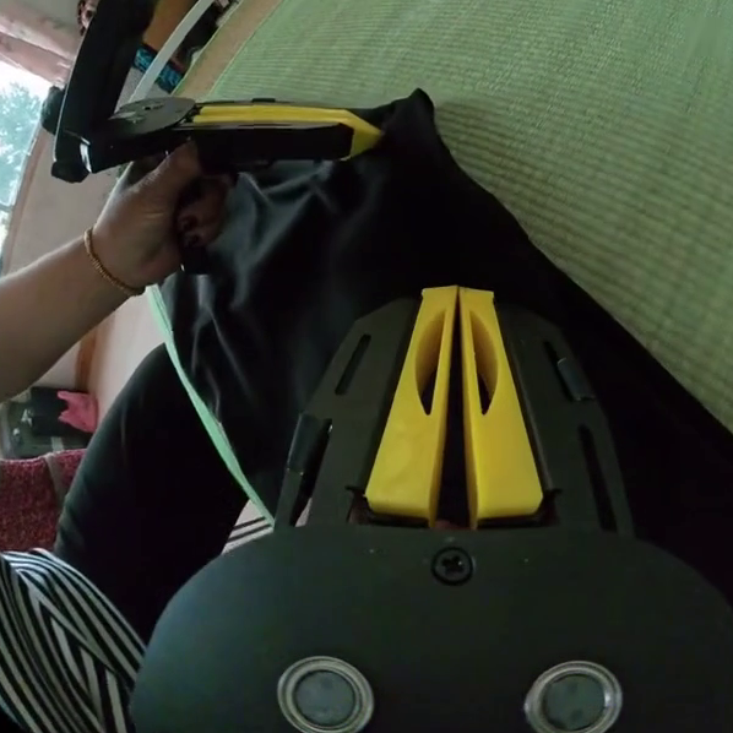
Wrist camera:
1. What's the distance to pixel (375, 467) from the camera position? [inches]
2.8 in.
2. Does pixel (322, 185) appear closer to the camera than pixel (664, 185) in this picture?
No.
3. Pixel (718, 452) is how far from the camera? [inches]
4.3 in.
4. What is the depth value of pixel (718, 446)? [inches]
4.3 in.
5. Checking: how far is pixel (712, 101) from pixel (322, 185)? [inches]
11.4 in.
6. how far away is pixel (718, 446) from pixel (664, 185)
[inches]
5.9 in.
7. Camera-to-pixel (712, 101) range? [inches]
3.8 in.
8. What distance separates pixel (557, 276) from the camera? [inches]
6.5 in.
